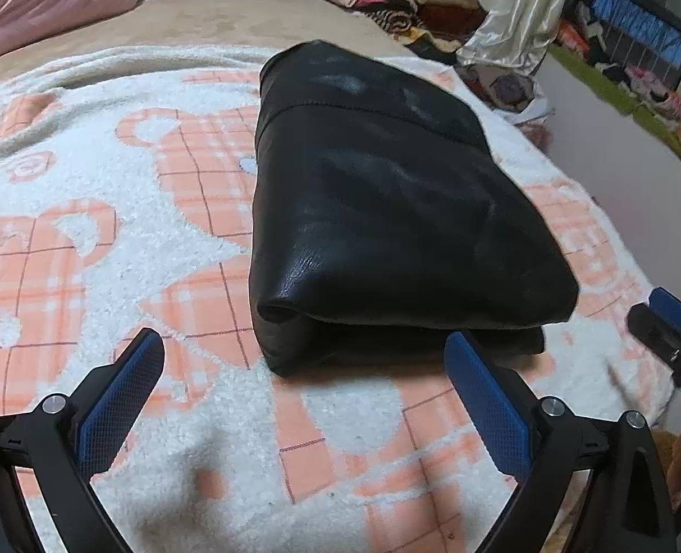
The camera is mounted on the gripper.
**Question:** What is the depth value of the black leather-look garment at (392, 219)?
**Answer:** 16.7 cm

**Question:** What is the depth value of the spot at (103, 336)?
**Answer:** 16.5 cm

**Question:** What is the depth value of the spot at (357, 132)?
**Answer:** 20.0 cm

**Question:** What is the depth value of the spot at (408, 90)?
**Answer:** 25.9 cm

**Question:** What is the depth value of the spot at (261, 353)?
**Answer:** 19.3 cm

